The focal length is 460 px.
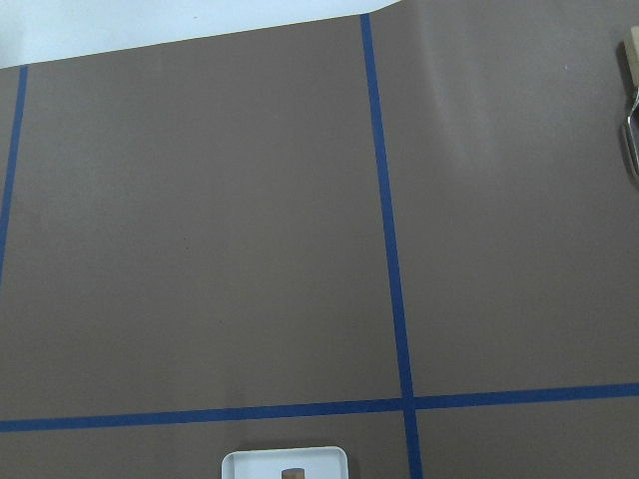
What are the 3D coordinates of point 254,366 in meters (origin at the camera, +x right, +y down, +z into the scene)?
(-0.059, 0.112, 0.417)

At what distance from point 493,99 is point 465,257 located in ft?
0.537

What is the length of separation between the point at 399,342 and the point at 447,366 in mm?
44

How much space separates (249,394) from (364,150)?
25.5 centimetres

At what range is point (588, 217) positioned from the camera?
1.356ft

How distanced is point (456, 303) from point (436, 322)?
0.024 m

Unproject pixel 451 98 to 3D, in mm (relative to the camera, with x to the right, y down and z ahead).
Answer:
(131, -143, 462)

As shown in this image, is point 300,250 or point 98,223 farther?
point 98,223

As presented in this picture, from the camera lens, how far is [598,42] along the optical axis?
17.98 inches

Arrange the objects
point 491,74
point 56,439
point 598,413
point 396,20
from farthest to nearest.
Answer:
1. point 396,20
2. point 491,74
3. point 56,439
4. point 598,413

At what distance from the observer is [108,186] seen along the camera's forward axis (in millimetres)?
487

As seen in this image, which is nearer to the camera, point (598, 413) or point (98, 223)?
point (598, 413)

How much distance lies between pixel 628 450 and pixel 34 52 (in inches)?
29.59

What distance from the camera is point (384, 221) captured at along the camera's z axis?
437mm

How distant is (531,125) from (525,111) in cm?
1.6

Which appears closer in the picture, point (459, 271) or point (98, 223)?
point (459, 271)

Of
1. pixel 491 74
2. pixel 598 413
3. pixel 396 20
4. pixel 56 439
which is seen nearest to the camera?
pixel 598 413

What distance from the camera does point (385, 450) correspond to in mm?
385

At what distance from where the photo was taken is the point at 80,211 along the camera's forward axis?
0.483 meters

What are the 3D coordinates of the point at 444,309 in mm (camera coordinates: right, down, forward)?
(110, 60, 408)

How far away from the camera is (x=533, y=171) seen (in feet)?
1.414

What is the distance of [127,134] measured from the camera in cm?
50.1

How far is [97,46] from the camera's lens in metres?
0.567
